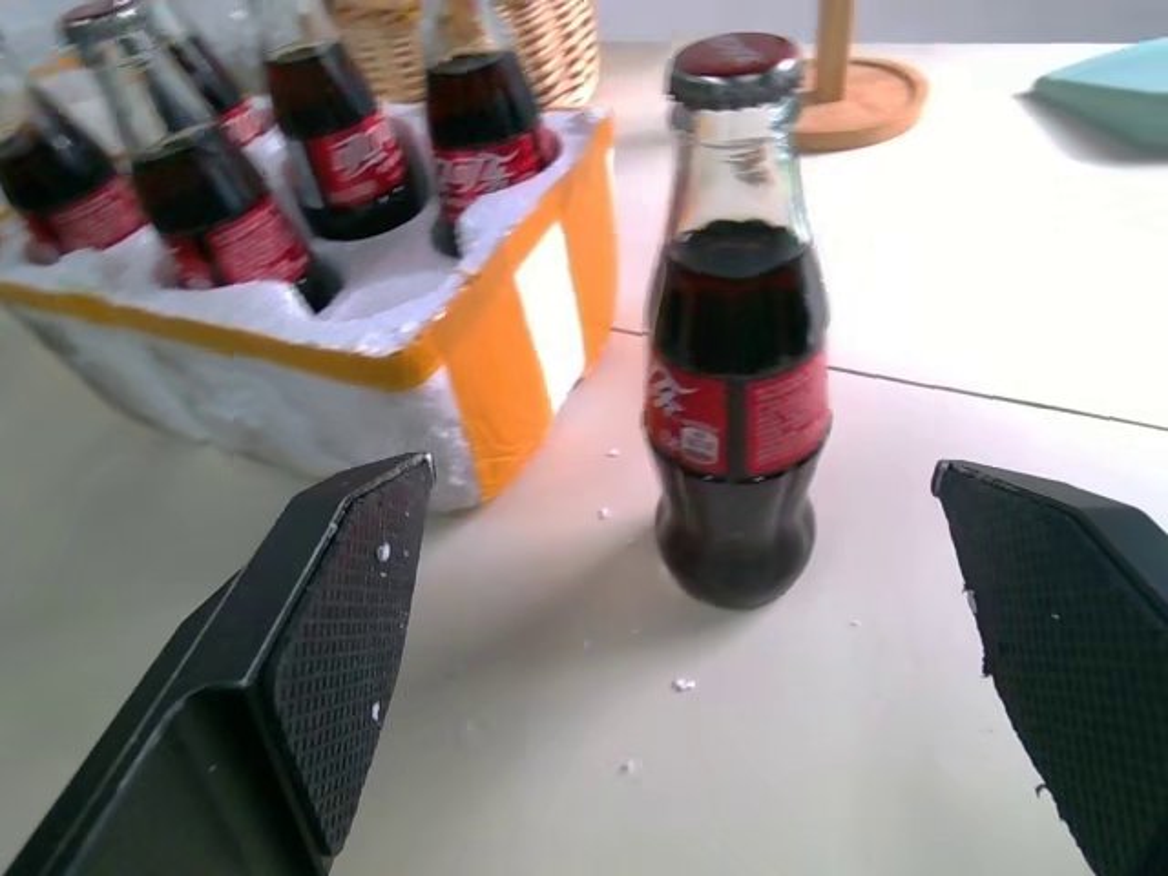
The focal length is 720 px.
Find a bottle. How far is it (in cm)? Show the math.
Pixel: (736, 393)
Edge pixels: (654, 321), (827, 321)
Size in pixels = 827 − 654 = 173 px
Real size ≈ 4.4 cm
Distance = focal length × real size ÷ size in pixels = 720 × 4.4 ÷ 173 = 18.3 cm
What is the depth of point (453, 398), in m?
0.24
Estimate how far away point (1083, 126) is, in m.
0.43
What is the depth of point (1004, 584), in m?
0.09
